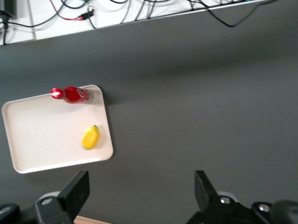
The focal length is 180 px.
- the surface at (210, 35) distance from viewpoint (metres): 0.613
- the surface at (113, 23) camera depth (metres): 0.628
- the tray near (42, 136) → the surface at (210, 35) length (metres): 0.696
- range the surface at (10, 111) to the surface at (245, 14) (metres): 0.902
- the surface at (193, 33) range from camera (metres): 0.616
- distance from camera to the tray near (42, 136) (metres): 0.648
